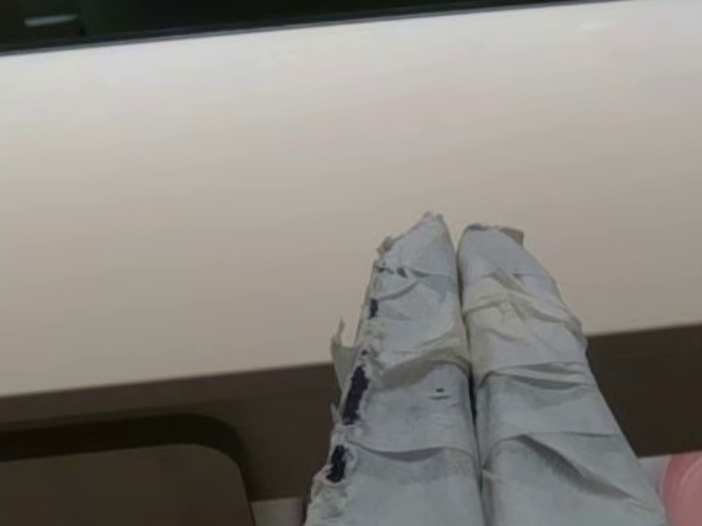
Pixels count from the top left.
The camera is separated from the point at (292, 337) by 379mm.
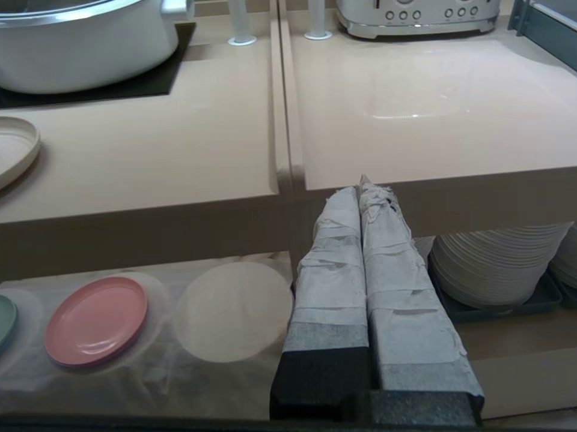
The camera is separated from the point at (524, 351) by 748mm.
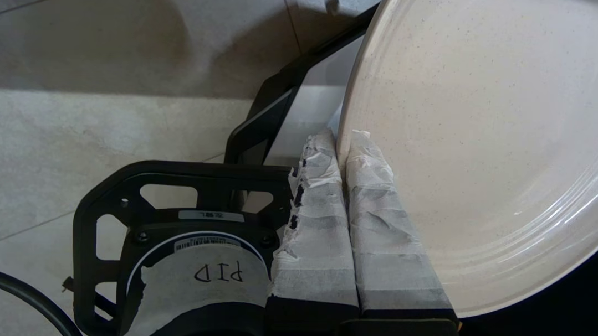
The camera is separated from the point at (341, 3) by 642mm.
